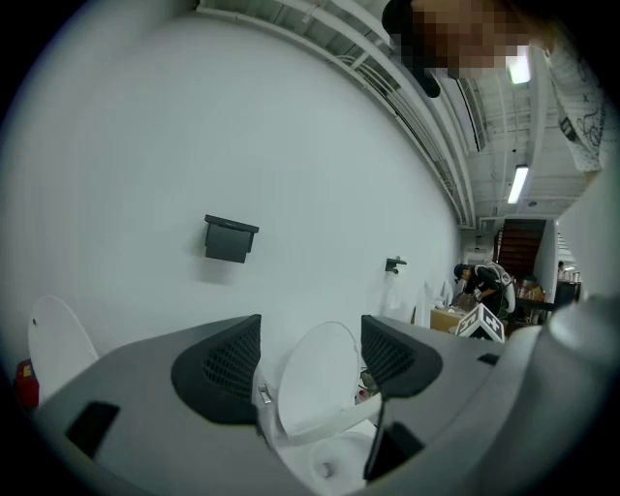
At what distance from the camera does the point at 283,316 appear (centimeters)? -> Looking through the camera, the point at 283,316 is about 64 centimetres away.
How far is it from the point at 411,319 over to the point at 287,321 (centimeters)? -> The segment joining the point at 411,319 and the point at 287,321 has a length of 161 centimetres.
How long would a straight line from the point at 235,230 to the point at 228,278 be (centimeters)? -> The point at 228,278 lies at a distance from the point at 235,230 of about 21 centimetres.
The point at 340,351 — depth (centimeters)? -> Relative to the camera, the point at 340,351 sits at a depth of 46 centimetres.
